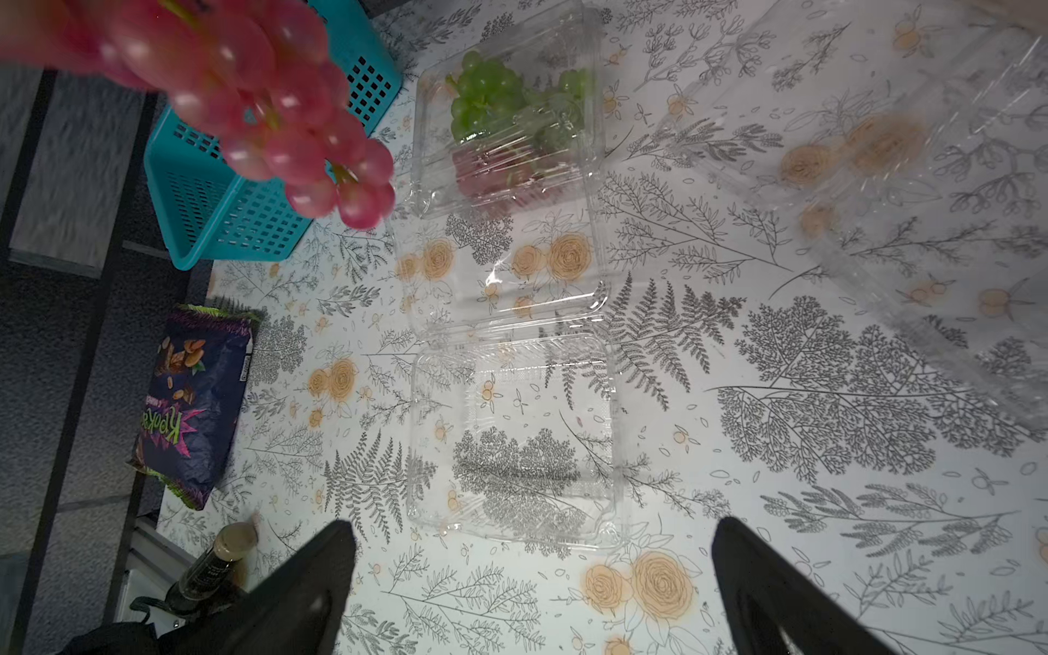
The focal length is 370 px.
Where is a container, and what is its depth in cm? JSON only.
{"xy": [496, 235], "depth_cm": 35.6}
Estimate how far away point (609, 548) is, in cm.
26.8
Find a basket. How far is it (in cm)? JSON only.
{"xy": [227, 216], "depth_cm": 39.5}
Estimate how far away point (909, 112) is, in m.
0.231
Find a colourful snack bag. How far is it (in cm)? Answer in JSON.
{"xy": [198, 383], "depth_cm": 47.3}
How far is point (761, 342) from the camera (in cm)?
24.7
